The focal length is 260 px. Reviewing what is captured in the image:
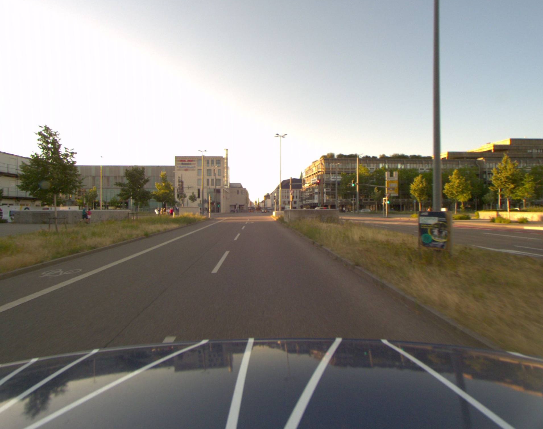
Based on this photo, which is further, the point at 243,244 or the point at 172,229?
the point at 172,229

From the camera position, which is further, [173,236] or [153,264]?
[173,236]

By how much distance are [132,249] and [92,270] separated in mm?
3631

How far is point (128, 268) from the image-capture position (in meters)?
7.19

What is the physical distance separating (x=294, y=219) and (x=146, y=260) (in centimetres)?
1144

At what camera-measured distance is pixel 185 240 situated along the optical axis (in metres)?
13.0

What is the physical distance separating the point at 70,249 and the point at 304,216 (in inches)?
571

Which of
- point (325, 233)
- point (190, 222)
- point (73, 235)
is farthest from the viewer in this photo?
point (190, 222)

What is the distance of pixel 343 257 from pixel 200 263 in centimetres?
415

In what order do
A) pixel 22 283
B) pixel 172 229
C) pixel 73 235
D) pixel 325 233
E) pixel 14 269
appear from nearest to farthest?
pixel 22 283
pixel 14 269
pixel 325 233
pixel 73 235
pixel 172 229

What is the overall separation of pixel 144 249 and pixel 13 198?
34.3 metres

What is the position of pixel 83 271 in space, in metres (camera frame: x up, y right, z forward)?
(-1.59, -5.24, 6.81)

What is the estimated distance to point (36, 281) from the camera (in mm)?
5975

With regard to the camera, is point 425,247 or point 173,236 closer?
point 425,247

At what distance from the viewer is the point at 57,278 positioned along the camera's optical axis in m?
6.20

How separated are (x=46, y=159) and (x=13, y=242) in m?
4.64

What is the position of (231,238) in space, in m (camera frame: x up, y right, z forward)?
(-1.26, -2.13, 13.33)

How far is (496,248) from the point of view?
10321 millimetres

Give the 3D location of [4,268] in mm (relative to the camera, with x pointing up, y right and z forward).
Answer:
(-1381, -6811, 6084)

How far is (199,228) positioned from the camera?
799 inches

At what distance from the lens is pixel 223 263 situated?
768 cm

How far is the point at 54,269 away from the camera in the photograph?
23.3 feet

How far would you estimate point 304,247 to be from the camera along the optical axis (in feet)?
33.8
